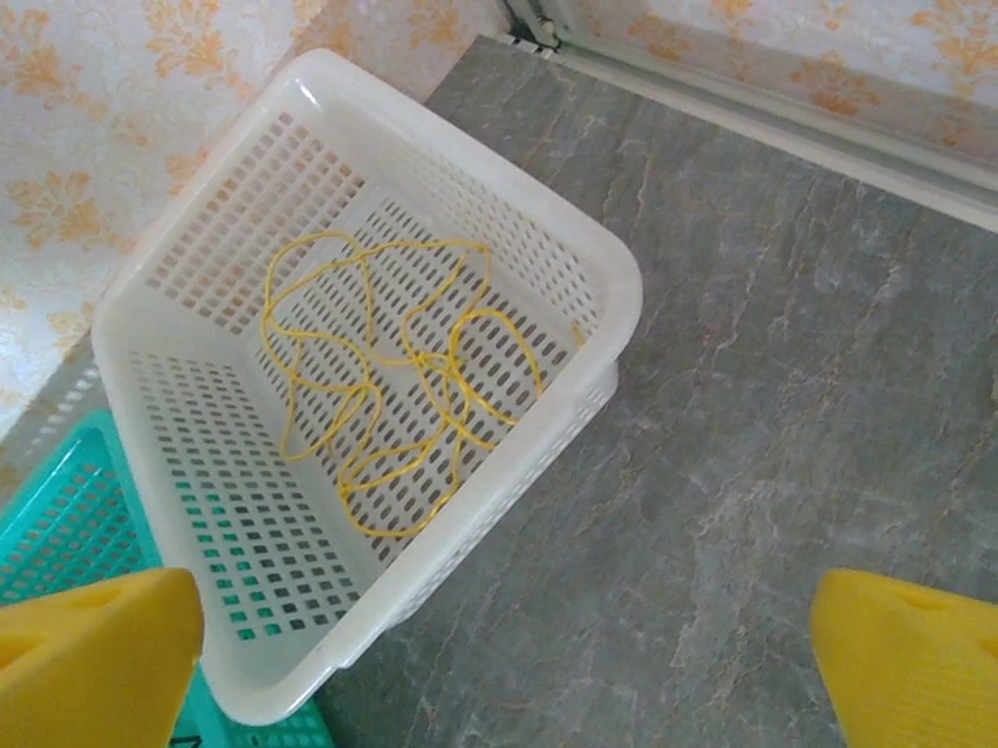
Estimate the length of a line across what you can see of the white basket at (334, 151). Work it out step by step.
Actual size ~ 26.4 cm
Edge pixels: (162, 555), (508, 164)
Size in pixels = sqrt((508 - 162)**2 + (555 - 164)**2) = 522 px
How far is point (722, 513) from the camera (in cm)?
29.1
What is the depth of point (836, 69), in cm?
35.2
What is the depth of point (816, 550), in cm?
26.7
